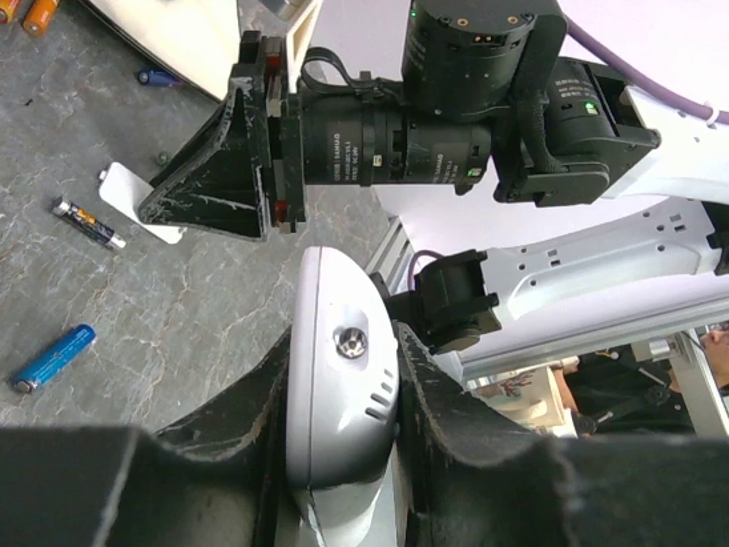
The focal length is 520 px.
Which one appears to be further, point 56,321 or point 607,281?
point 607,281

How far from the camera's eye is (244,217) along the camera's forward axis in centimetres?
30.9

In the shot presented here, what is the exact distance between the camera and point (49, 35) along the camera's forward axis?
0.986ft

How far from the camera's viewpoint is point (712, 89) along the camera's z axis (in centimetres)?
67.7

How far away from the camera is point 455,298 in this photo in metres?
0.500

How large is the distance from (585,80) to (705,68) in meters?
0.509

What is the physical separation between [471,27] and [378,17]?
56.3 cm

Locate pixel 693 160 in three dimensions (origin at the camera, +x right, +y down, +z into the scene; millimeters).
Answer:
(202, -69, 319)

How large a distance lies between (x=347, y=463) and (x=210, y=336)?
0.930 ft

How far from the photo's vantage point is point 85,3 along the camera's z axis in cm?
31.3

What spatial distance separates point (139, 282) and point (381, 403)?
25.8cm

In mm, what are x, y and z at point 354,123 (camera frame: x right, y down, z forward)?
(-5, -80, 278)

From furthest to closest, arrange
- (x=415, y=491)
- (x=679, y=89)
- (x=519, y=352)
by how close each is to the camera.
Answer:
1. (x=519, y=352)
2. (x=679, y=89)
3. (x=415, y=491)

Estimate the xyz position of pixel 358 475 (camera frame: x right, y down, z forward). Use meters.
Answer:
(-0.001, 0.035, 0.091)

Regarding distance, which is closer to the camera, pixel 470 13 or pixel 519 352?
pixel 470 13

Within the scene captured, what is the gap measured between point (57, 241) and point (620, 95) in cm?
32.6

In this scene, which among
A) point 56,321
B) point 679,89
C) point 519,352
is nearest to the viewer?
point 56,321

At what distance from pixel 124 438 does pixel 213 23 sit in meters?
0.496

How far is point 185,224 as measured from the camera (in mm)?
318

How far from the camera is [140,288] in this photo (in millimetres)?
308

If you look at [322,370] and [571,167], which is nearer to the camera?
[322,370]

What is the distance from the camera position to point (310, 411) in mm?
85

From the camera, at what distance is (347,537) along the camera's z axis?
0.372 ft
